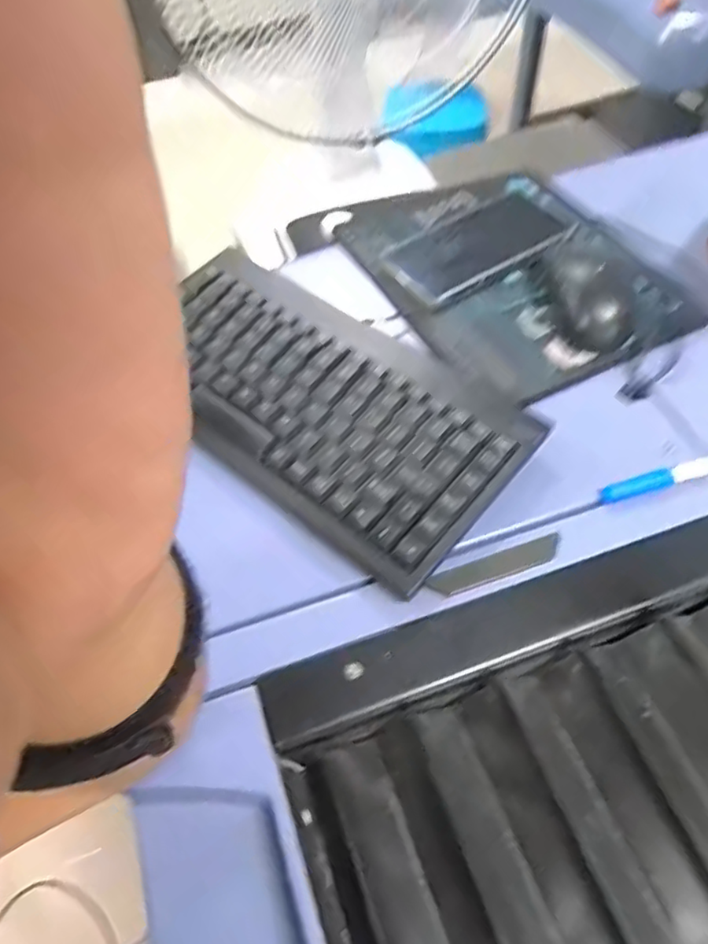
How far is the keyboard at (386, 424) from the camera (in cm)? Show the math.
Edge pixels: (182, 284), (483, 512)
Physical size parallel to the image plane ≈ 25.7 cm
Apparent size = √((483 - 182)² + (512 - 284)²) = 378 px
Focal length ≈ 630 px
Distance = focal length · physical size / apparent size = 630 · 25.7 / 378 = 42.8 cm
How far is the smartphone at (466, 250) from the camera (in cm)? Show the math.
Edge pixels: (401, 286), (540, 208)
Physical size parallel to the image plane ≈ 13.2 cm
Apparent size = √((540 - 401)² + (286 - 208)²) = 159 px
Distance = focal length · physical size / apparent size = 630 · 13.2 / 159 = 52.3 cm
